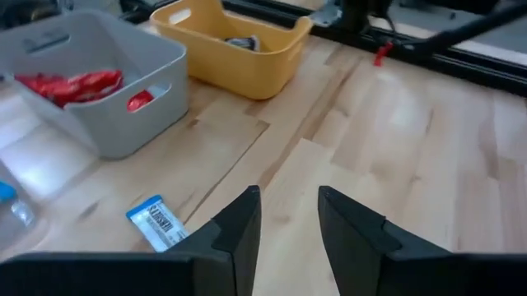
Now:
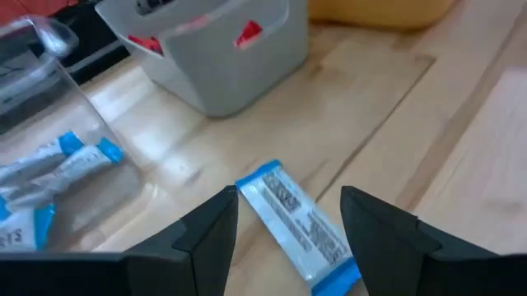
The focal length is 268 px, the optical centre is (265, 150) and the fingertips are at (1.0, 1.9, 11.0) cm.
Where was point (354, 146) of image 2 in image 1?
[212, 184]
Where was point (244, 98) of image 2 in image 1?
[134, 144]
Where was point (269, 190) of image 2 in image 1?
[152, 217]
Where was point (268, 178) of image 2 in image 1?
[152, 209]
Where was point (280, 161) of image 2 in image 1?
[161, 196]
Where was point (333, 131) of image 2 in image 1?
[200, 173]
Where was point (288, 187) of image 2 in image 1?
[165, 215]
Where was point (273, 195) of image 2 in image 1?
[155, 221]
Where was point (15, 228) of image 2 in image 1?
out of view
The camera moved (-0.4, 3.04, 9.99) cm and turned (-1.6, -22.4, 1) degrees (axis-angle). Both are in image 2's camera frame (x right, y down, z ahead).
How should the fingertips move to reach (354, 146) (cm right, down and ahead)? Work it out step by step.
In image 1: (212, 184)
Lens distortion: small
With the camera's turn undone = (212, 184) rotated by (1.6, 22.4, -1) degrees = (319, 176)
Parallax in x = 319 − 354 = -35 px
Pixels from centre = 319 − 265 = 54 px
Depth = (focal length × move right − pixels from centre × move ahead) ÷ parallax = (268 × (-0.4) − 54 × 9.99) ÷ (-35) = (-107.2 − 539.46) ÷ (-35) = -646.66 ÷ (-35) = 18.5 cm
Right of the camera = (x − centre x) × depth ÷ focal length = (354 − 265) × 18.5 ÷ 268 = 6.1 cm
Down from the camera = (y − centre y) × depth ÷ focal length = (146 − 150) × 18.5 ÷ 268 = -0.3 cm
From the fingertips = (right, down, depth) − fingertips = (6.1, -0.3, 18.5) − (1.0, 1.9, 11.0) = (5.1, -2.2, 7.5) cm
Would the fingertips close on that exact spot? no
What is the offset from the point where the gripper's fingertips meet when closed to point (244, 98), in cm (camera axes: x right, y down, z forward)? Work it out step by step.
In image 1: (134, 144)
Lens distortion: small
With the camera's turn undone = (134, 144) rotated by (1.6, 22.4, -1) degrees = (248, 139)
Parallax in y = 139 − 98 = 41 px
Pixels from centre = 139 − 150 = -11 px
Depth = (focal length × move down − pixels from centre × move ahead) ÷ parallax = (268 × 3.04 − (-11) × 9.99) ÷ 41 = (814.72 − (-109.89)) ÷ 41 = 924.61 ÷ 41 = 22.6 cm
Right of the camera = (x − centre x) × depth ÷ focal length = (244 − 265) × 22.6 ÷ 268 = -1.8 cm
Down from the camera = (y − centre y) × depth ÷ focal length = (98 − 150) × 22.6 ÷ 268 = -4.4 cm
From the fingertips = (right, down, depth) − fingertips = (-1.8, -4.4, 22.6) − (1.0, 1.9, 11.0) = (-2.8, -6.3, 11.6) cm
Would the fingertips close on that exact spot? no
